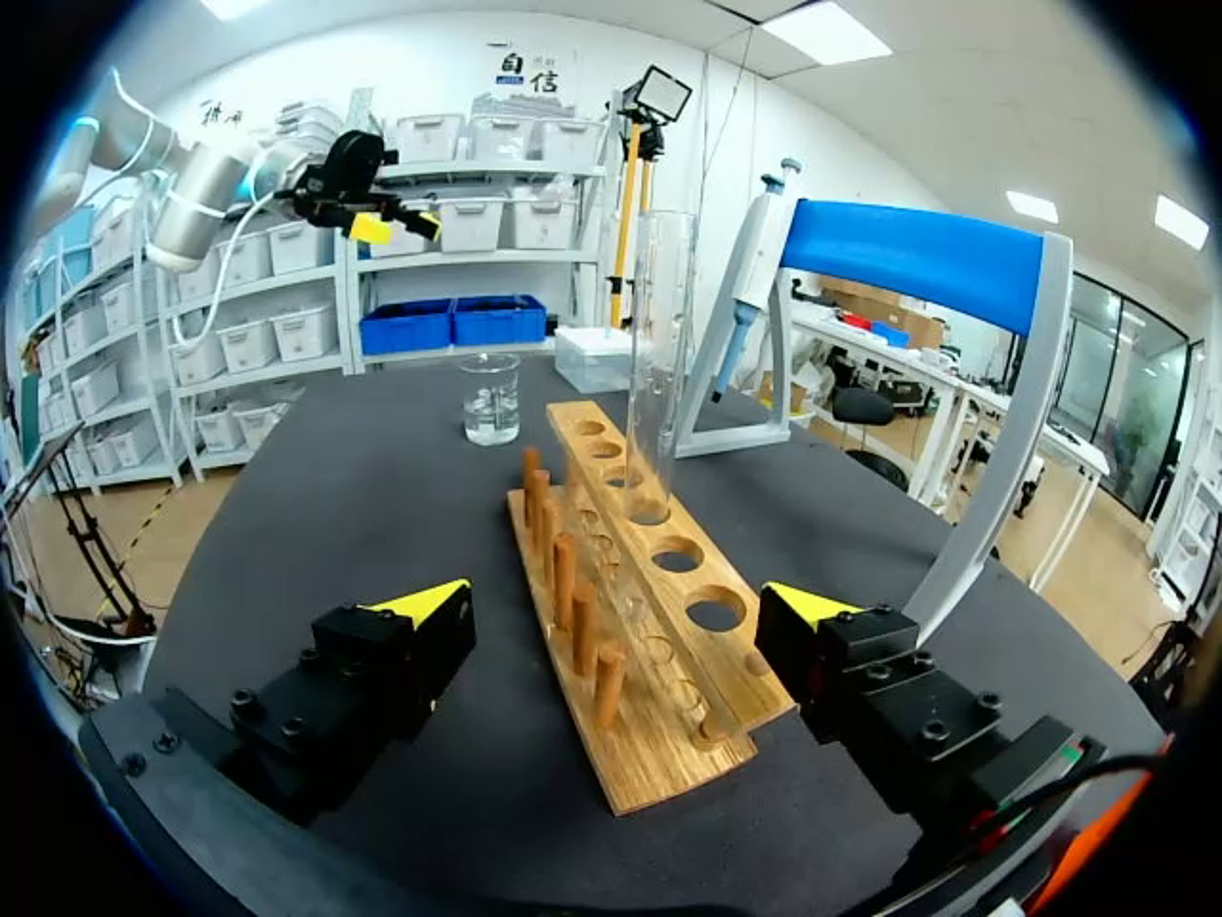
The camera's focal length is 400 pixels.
[request] need width of the test tube
[cm]
[reply] 2.0
[request] How far off is the test tube from whoever took this picture in cm?
[reply] 13.3
